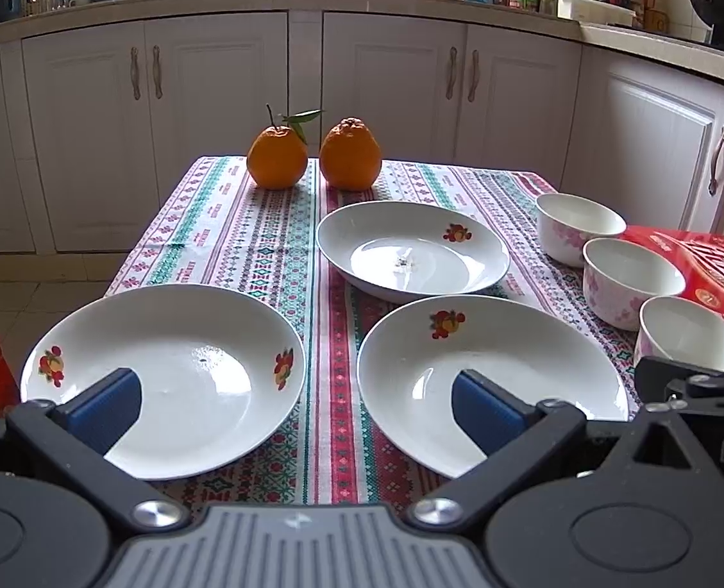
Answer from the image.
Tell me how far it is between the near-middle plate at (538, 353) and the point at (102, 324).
32.4 centimeters
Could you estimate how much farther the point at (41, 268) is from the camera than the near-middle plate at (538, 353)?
95.5 centimeters
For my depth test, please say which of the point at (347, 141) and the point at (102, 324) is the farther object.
the point at (347, 141)
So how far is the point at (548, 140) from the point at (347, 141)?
98.0 centimeters
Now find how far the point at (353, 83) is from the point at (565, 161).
70.5 centimeters
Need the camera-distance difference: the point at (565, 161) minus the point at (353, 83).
20.1 centimeters
